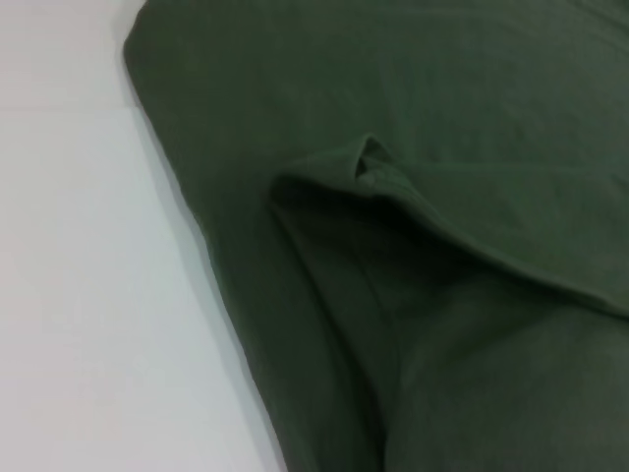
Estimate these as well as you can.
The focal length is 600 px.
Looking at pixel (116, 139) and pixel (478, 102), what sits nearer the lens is pixel (116, 139).
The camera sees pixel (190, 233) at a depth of 260 mm.
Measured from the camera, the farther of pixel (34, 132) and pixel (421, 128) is pixel (421, 128).
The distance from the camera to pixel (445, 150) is 338 mm.
